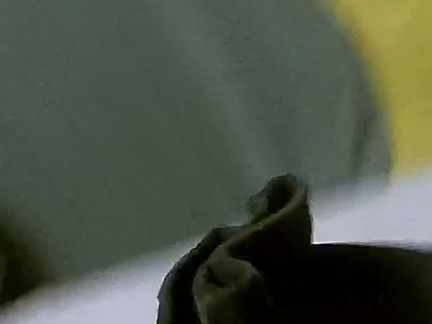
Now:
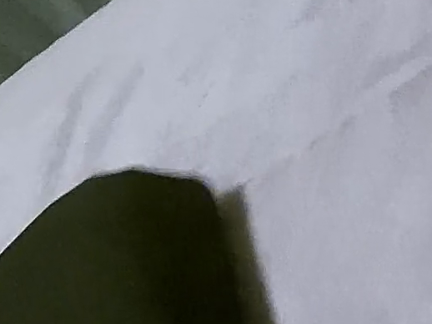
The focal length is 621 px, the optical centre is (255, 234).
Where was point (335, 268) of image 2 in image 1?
out of view
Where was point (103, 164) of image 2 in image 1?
out of view
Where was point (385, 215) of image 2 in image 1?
out of view
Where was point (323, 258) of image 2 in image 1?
out of view
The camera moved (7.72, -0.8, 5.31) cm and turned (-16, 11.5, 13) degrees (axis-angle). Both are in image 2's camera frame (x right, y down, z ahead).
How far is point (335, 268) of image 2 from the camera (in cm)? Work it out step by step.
In image 1: out of view, so can't triangulate
Depth by eye ≈ 21.1 cm
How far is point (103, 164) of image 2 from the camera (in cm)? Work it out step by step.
In image 1: out of view, so can't triangulate
Depth by eye ≈ 34.6 cm
